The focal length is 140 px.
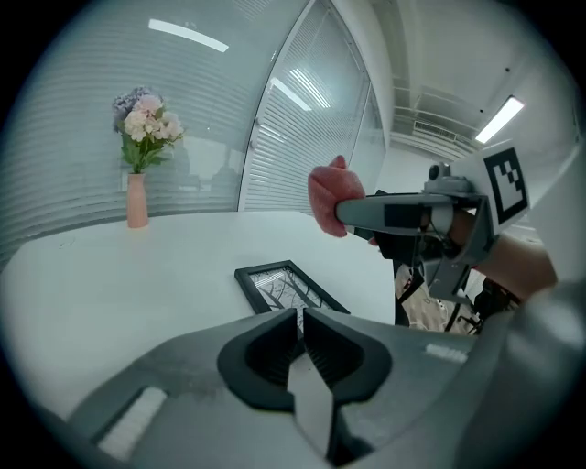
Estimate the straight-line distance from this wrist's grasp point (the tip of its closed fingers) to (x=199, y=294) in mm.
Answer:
145

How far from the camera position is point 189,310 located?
0.130 m

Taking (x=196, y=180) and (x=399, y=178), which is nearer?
(x=196, y=180)

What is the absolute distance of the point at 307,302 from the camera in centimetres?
18.8

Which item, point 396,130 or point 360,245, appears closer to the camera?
point 360,245

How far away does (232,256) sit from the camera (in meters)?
0.258

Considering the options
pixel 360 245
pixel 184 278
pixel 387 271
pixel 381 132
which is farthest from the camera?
pixel 381 132

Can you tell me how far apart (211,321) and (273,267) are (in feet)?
0.431

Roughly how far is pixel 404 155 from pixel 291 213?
3.443 metres

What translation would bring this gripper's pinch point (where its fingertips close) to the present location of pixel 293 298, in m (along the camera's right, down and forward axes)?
(-0.010, 0.038, 0.080)

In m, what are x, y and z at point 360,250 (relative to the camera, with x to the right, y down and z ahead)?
(0.250, 0.059, 0.497)

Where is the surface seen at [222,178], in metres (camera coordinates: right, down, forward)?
(-0.266, -0.212, 0.457)

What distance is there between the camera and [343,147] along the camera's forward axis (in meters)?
1.018

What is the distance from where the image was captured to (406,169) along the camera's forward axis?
243.1 centimetres

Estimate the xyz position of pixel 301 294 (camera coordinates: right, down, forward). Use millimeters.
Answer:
(11, 91, 202)

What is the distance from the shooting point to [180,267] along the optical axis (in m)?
0.184

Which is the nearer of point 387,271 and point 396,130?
point 387,271

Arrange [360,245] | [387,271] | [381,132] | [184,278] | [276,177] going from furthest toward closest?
[381,132] → [276,177] → [360,245] → [387,271] → [184,278]

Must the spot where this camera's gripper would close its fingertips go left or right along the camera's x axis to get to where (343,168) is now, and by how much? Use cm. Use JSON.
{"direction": "right", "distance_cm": 4.2}

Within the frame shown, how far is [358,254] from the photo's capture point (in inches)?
17.80

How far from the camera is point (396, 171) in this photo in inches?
100.68

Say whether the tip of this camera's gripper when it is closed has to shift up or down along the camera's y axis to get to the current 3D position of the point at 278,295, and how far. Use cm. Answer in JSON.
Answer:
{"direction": "down", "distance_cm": 3.3}

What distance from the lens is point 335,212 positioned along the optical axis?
0.445ft

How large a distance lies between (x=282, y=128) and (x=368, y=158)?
5.381ft

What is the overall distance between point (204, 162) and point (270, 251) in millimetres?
378

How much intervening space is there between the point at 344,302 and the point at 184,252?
0.306 metres

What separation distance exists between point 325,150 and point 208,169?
0.764 m
